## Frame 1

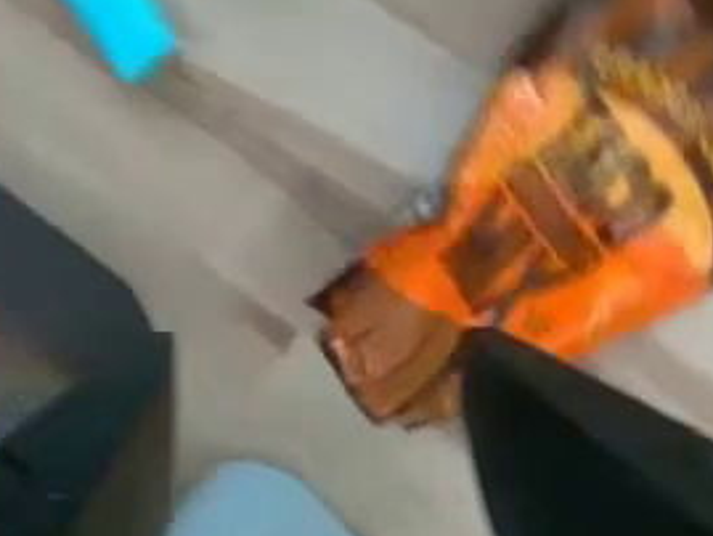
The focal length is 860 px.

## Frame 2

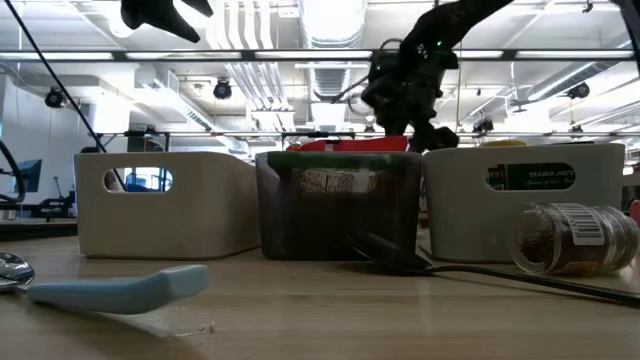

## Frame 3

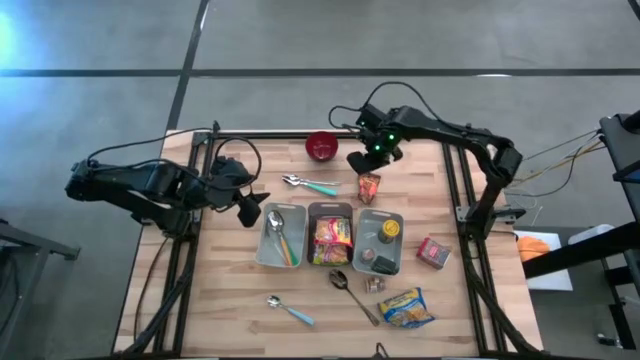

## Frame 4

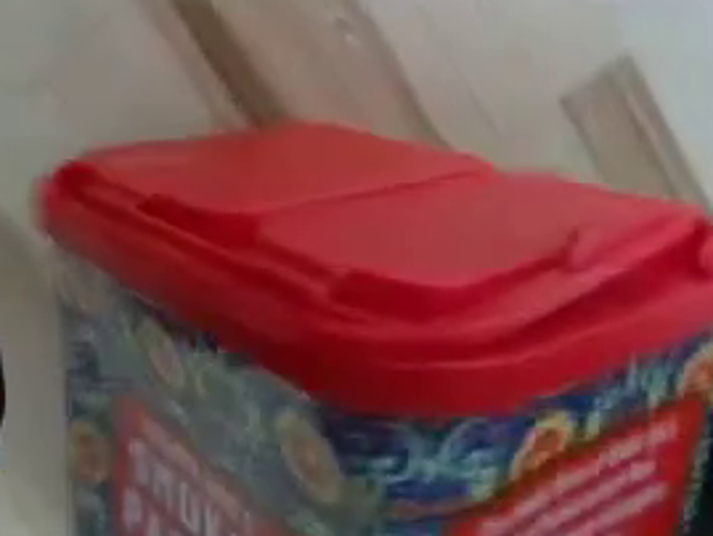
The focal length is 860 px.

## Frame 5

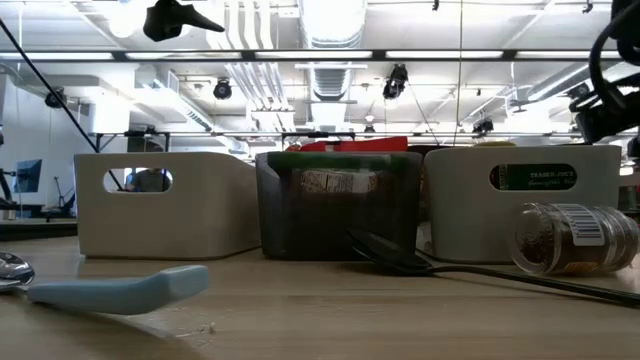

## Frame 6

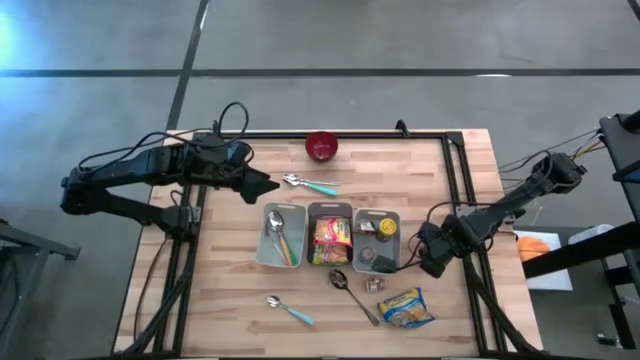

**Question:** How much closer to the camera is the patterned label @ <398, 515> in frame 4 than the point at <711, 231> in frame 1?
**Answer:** 13.2 centimetres

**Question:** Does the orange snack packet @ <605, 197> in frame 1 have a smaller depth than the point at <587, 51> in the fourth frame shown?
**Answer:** No

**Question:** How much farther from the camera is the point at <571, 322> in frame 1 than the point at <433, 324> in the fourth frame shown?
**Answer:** 14.0 centimetres

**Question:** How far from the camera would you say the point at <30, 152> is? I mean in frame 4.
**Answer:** 11.4 centimetres

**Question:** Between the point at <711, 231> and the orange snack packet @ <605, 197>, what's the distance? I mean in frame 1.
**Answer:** 2.4 centimetres

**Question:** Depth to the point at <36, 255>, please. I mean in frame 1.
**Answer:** 23.8 centimetres

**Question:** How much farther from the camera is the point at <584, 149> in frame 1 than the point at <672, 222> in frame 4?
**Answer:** 11.3 centimetres

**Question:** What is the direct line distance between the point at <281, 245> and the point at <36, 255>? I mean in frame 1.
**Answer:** 7.1 centimetres

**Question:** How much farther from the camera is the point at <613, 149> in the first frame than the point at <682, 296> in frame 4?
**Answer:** 11.8 centimetres

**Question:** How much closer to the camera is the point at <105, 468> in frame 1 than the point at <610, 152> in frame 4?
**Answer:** 6.0 centimetres

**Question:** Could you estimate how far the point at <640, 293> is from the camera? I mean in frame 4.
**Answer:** 7.2 centimetres

